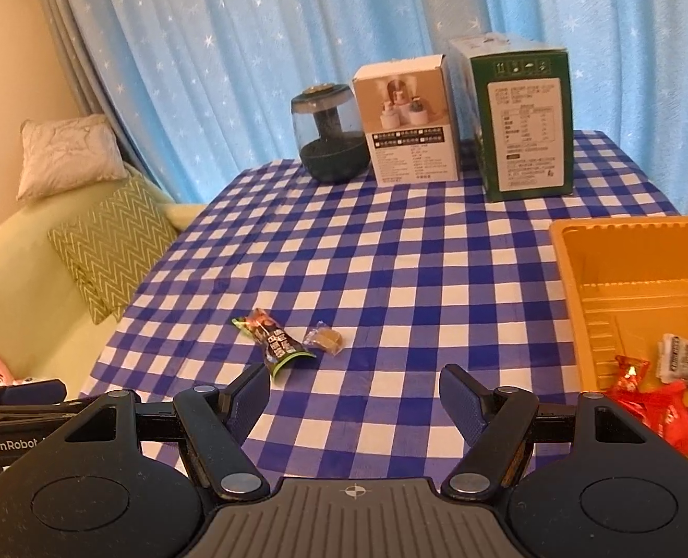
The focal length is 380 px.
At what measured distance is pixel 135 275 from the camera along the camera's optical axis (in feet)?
3.86

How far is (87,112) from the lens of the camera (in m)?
1.32

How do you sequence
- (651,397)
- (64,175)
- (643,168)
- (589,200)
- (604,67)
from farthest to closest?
1. (64,175)
2. (643,168)
3. (604,67)
4. (589,200)
5. (651,397)

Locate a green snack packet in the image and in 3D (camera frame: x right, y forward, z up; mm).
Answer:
[272,342], at (-72, 388, -64)

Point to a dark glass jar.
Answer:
(327, 136)

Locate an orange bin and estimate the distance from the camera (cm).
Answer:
(663, 276), 31.0 cm

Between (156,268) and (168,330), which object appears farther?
(156,268)

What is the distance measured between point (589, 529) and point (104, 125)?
168.1cm

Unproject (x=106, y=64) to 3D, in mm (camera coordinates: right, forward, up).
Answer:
(-885, 1085, 792)

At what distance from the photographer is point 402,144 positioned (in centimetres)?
56.7

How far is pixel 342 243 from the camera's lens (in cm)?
51.8

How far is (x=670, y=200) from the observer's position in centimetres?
63.1

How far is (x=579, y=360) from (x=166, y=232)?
1.33 m

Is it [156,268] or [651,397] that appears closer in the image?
[651,397]

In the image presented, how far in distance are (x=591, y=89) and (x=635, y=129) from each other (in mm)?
157

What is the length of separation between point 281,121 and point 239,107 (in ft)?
0.46

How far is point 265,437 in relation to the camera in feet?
1.06

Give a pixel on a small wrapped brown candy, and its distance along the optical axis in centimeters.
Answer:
[324, 337], 38.6 centimeters

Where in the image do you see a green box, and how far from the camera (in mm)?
(520, 117), 419 mm

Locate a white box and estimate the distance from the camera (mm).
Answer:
(407, 120), 539 mm

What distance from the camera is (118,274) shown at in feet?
3.74

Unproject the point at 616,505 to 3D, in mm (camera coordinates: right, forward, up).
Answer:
(43, 43, -36)

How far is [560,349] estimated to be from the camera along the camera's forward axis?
1.004ft
